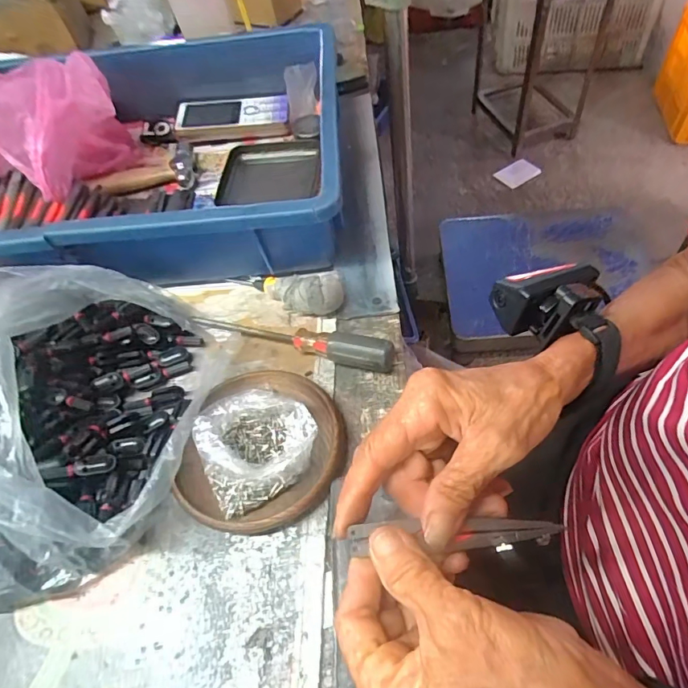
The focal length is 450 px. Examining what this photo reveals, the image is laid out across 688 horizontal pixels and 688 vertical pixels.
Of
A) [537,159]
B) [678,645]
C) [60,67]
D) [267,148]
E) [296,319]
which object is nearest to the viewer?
[678,645]

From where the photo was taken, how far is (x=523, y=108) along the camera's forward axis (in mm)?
1471

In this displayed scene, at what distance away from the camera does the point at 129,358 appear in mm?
376

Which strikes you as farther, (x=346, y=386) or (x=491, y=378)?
(x=346, y=386)

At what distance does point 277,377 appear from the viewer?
0.343 meters

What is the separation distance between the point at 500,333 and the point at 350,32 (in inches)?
23.62

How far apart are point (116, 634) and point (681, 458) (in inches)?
13.41

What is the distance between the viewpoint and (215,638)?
257 mm

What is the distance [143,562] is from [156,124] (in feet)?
1.538

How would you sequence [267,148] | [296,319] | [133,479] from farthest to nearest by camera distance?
[267,148]
[296,319]
[133,479]

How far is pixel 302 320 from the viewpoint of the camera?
391mm

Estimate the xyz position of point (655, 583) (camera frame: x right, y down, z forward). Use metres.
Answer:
(0.182, 0.141, 0.223)

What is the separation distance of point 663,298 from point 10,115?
0.500 m

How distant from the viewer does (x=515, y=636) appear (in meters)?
0.138

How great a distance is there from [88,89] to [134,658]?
442 mm

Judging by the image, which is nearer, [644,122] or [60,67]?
[60,67]

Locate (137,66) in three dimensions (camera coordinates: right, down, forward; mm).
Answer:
(-206, -282, 543)

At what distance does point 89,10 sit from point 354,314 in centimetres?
70.9

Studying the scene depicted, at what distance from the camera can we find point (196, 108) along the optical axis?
573 millimetres

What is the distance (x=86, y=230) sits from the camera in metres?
0.373

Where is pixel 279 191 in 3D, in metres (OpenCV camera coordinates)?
(-0.062, -0.154, 0.506)

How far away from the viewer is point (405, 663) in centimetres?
15.6

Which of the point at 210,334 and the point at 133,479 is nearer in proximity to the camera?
the point at 133,479
